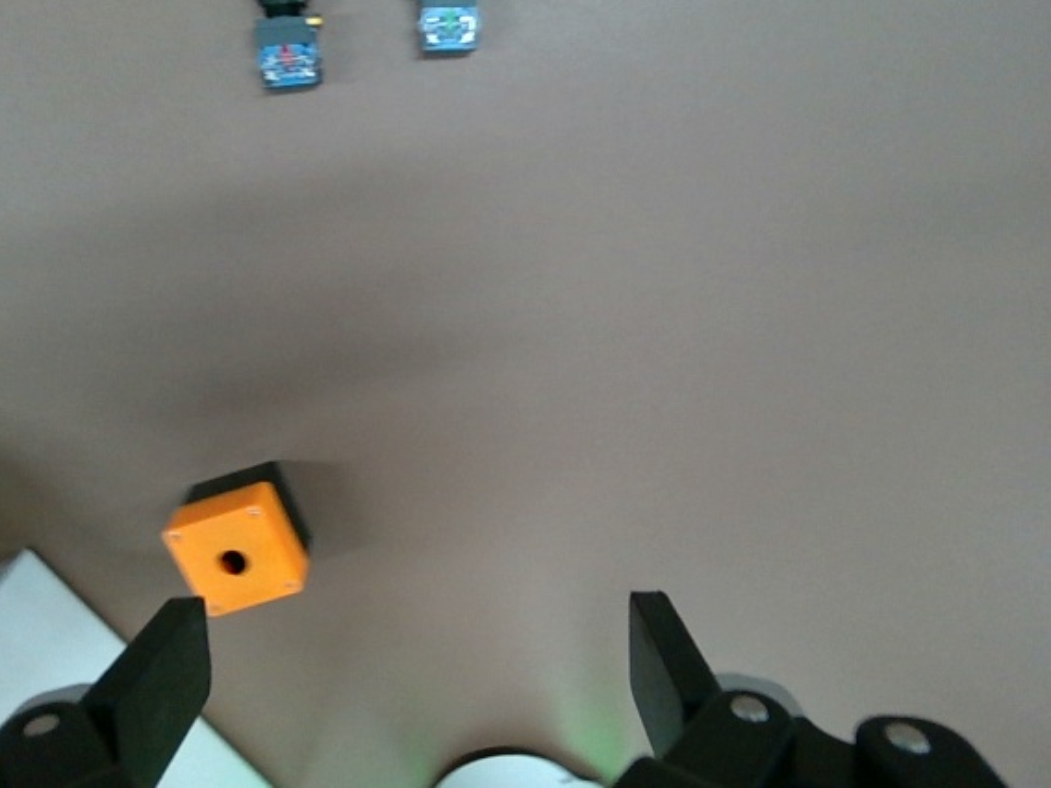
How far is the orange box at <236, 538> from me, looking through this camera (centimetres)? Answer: approximately 49.5 centimetres
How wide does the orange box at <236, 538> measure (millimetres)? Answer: approximately 91 millimetres
